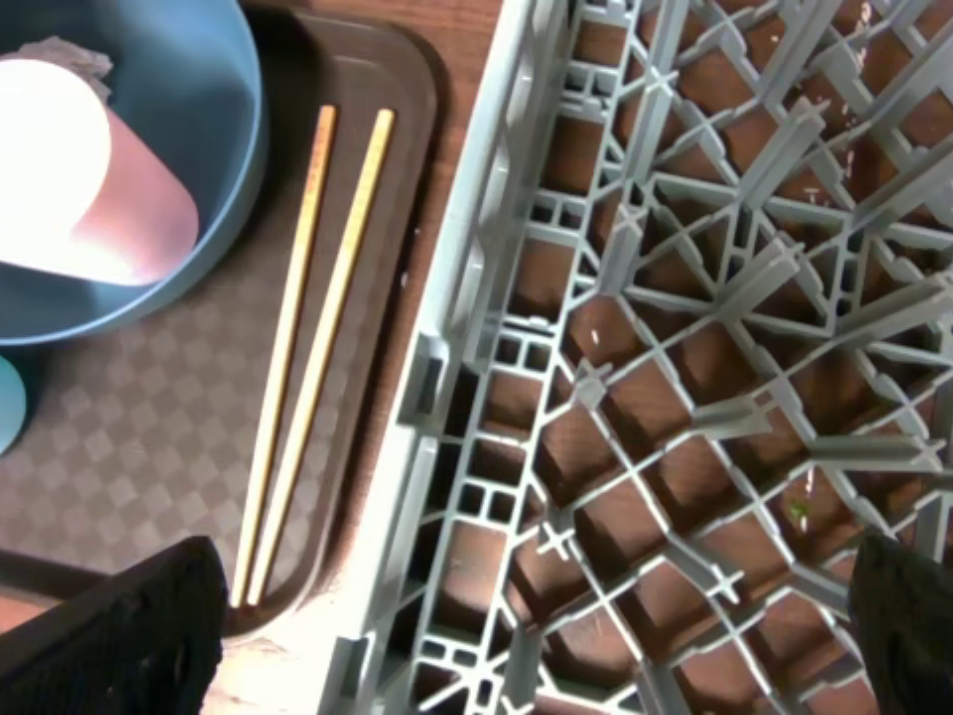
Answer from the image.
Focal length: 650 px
If the image were mistakenly rotated 180 degrees, which side of centre would the pale pink cup land on, right or left? right
Which way, left or right, should a helper shove the pale pink cup, as seen by the camera, so the gap between it and the gripper shrinks? right
